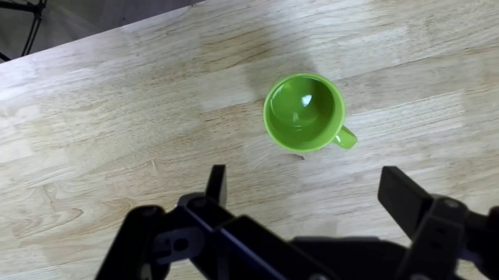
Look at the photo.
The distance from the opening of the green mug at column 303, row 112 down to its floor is 90 mm.
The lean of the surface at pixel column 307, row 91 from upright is 77°.
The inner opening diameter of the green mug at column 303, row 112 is 76 mm.
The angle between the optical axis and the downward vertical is 18°.
